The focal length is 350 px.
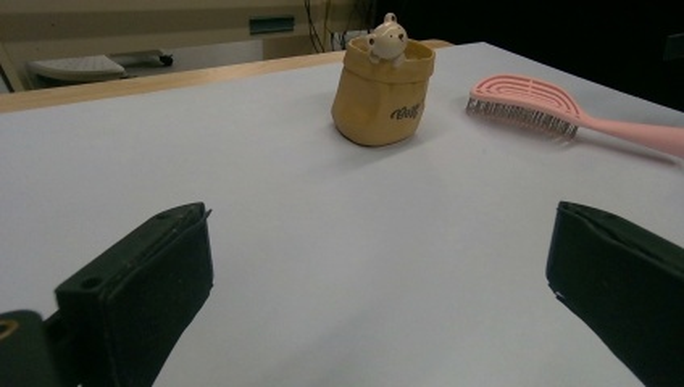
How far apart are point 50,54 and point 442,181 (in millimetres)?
1360

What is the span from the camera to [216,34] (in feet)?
4.533

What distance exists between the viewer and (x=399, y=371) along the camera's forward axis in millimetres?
161

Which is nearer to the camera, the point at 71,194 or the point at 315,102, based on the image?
the point at 71,194

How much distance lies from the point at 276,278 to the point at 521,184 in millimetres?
221

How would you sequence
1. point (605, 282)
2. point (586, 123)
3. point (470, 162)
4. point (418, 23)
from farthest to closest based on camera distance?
point (418, 23)
point (586, 123)
point (470, 162)
point (605, 282)

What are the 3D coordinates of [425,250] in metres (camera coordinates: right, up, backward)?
(0.053, -0.036, -0.223)

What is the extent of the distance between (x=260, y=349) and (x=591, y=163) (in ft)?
1.136

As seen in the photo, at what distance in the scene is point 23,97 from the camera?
338mm

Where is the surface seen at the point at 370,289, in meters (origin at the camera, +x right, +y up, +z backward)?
(0.015, -0.053, -0.195)

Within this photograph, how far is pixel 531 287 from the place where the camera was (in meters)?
0.208

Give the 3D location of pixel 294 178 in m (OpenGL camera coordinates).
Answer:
(-0.036, 0.012, -0.267)

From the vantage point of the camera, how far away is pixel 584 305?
8.0cm

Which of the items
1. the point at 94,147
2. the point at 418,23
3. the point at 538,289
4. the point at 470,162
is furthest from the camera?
the point at 418,23

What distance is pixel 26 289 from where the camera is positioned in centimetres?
17.1

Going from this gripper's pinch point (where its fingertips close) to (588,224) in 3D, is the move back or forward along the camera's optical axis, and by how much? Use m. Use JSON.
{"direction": "back", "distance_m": 0.035}

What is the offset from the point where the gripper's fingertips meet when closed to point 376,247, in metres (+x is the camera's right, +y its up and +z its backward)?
(0.012, -0.026, -0.107)

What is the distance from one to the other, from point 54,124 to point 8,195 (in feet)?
0.307

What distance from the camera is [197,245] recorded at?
0.078 metres

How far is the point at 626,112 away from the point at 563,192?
27.2 cm

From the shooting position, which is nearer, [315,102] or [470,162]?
[470,162]

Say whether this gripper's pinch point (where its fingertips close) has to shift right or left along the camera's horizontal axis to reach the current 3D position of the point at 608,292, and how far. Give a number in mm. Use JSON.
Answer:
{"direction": "right", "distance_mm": 47}

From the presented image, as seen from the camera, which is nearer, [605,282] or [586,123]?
[605,282]

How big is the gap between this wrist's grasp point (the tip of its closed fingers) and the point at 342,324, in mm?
86

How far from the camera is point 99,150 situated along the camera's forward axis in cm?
26.7

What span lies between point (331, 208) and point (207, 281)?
0.163 meters

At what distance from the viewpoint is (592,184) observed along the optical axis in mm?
309
